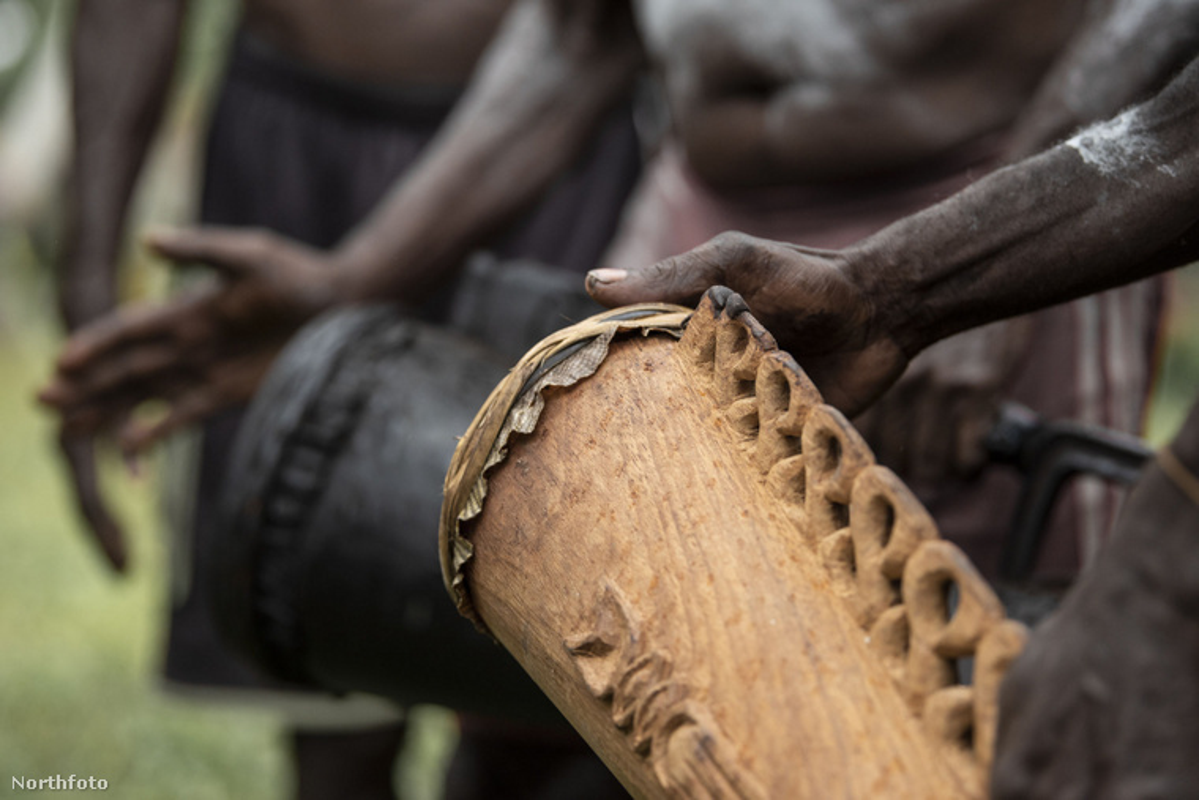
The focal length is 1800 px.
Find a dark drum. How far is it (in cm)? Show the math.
Location: (362, 518)
Edge pixels: (339, 313), (380, 695)
Size in the image = sqrt((380 - 339)^2 + (695 - 313)^2) = 384 px
True size ≈ 22.0 cm
Depth = focal length * true size / size in the image = 1800 * 22.0 / 384 = 103.1 cm
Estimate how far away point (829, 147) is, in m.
1.171
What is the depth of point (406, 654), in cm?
100.0
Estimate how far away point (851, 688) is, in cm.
70.5
